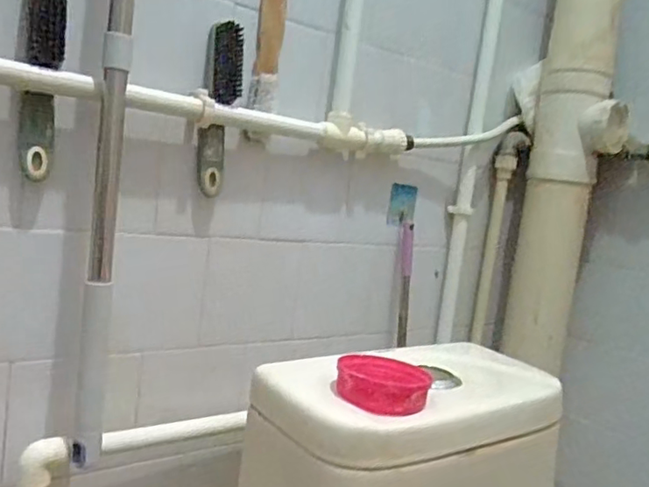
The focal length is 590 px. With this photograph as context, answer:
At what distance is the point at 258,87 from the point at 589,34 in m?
0.608

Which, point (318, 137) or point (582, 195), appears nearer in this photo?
point (318, 137)

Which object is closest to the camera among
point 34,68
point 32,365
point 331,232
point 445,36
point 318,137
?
point 34,68

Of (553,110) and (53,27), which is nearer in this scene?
(53,27)

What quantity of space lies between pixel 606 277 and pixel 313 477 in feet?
2.932

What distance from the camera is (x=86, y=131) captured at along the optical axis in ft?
2.153

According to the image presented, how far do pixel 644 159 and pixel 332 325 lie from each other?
637 millimetres

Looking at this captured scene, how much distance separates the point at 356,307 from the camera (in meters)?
0.936

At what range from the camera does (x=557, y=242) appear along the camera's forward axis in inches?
40.77

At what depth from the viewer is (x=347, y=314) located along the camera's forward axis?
92.7cm

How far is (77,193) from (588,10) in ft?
2.879

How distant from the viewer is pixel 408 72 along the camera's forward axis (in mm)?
998

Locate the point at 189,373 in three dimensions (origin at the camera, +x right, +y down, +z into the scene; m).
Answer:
(-0.183, 0.176, 0.797)

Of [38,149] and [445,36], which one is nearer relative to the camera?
[38,149]

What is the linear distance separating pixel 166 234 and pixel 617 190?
2.808 ft

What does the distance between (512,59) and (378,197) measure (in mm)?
408

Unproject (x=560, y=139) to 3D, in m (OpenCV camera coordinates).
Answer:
(0.421, -0.185, 1.049)

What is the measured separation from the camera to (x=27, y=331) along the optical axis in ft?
2.166

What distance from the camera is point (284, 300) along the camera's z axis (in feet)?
2.821

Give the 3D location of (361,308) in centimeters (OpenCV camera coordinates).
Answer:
(5.9, 10.4, 94.3)

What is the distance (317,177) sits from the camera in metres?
0.863

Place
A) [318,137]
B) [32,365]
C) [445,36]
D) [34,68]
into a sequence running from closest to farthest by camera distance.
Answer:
[34,68]
[32,365]
[318,137]
[445,36]

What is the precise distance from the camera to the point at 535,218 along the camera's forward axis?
106.9cm
